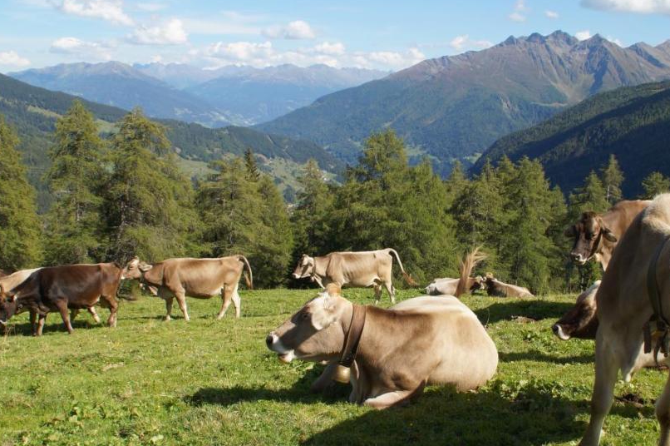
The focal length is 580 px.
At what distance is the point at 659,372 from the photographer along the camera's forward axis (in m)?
9.31

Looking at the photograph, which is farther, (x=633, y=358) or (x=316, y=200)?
(x=316, y=200)

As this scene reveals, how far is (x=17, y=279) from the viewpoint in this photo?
77.1ft

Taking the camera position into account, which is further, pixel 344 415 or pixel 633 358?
pixel 344 415

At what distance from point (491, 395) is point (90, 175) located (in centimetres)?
4401

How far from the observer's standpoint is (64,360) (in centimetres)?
1432

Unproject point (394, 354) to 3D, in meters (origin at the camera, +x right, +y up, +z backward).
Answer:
(0.93, -2.05, -8.82)

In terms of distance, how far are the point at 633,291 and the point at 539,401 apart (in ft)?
10.9

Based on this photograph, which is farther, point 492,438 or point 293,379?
point 293,379

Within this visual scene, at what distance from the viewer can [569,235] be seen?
1455 cm

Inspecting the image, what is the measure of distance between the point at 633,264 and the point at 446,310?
4.30 meters

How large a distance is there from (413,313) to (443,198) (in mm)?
59025

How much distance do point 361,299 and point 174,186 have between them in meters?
29.3

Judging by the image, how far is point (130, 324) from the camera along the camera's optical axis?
22.4 metres

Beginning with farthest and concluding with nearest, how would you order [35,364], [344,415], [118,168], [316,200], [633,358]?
[316,200] > [118,168] > [35,364] > [344,415] > [633,358]

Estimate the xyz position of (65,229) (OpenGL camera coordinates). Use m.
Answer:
(-20.22, -0.57, -45.36)

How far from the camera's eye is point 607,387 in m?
6.21

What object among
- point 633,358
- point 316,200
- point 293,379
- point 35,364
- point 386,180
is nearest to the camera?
point 633,358

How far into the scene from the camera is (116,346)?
1603cm

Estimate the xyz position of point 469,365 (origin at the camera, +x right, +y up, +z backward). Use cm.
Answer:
(219, -232, -916)

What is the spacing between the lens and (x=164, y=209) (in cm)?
4647

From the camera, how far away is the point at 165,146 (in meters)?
48.6

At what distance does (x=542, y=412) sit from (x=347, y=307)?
3231 millimetres
